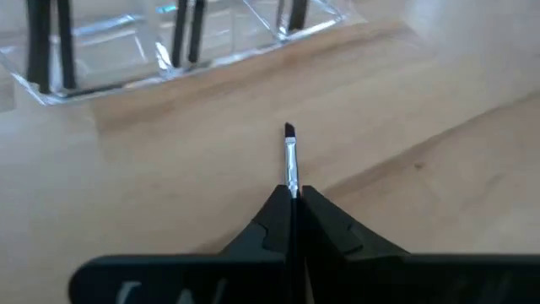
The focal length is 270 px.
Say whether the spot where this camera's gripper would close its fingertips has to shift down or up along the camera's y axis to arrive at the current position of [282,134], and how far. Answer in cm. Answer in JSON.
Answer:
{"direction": "up", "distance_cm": 2.9}

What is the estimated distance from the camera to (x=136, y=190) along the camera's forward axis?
0.11 meters

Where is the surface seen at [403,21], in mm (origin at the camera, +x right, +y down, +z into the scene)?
(88, -89, 182)

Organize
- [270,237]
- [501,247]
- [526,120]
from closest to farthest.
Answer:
[270,237]
[501,247]
[526,120]

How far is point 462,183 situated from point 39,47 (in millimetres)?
202

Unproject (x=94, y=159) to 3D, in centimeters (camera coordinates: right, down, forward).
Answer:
(-7.7, 0.2, 11.7)

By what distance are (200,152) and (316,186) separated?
54 millimetres

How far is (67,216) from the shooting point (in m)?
0.10

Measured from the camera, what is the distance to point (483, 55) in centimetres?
17.1

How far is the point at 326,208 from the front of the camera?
8.5 cm

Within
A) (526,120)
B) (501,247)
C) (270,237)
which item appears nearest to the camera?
(270,237)

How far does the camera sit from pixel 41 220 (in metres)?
0.10

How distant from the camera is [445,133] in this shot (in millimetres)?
137

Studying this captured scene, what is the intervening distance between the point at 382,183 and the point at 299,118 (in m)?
0.05

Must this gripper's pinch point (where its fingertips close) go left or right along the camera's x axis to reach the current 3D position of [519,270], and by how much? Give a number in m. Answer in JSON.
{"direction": "right", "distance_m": 0.021}

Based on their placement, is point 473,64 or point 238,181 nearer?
point 238,181

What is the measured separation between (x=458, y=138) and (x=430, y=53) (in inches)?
2.47

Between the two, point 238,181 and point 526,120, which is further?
point 526,120

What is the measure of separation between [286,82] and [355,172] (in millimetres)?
61

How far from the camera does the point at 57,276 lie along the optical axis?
0.310 ft

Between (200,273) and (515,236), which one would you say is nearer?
(200,273)

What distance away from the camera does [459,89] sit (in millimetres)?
154

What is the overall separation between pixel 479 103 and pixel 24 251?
21.9 cm

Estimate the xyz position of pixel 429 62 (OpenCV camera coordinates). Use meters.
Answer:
(0.095, -0.056, 0.164)

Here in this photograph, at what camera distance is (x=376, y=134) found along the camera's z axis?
13.4 cm

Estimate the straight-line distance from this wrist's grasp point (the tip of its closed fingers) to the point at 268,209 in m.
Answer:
0.03

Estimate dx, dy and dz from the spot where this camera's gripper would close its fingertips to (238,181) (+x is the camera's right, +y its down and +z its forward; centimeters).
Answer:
(-2.5, -0.8, 0.8)
